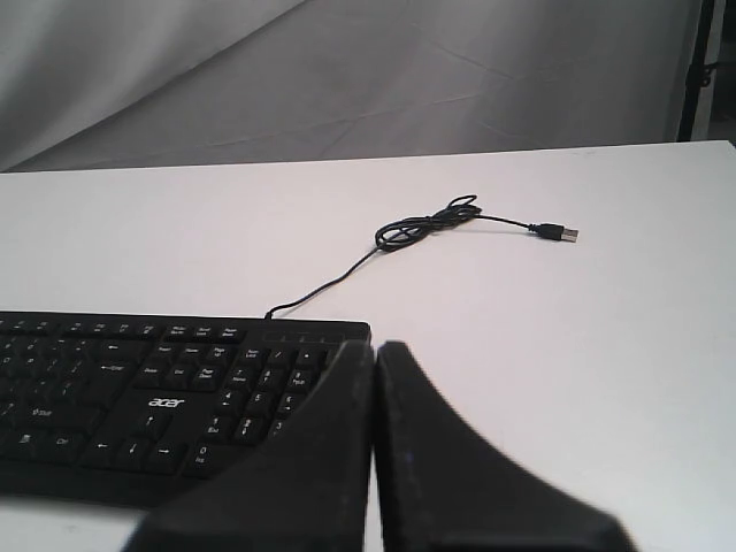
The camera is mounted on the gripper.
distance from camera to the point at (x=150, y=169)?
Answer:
72.4 cm
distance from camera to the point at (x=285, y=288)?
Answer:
46.8 cm
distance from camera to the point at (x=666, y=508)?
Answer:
27.5 cm
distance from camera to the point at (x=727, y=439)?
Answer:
30.4 cm
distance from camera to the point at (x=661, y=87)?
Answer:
86.9 cm
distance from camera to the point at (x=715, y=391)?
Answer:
33.2 cm
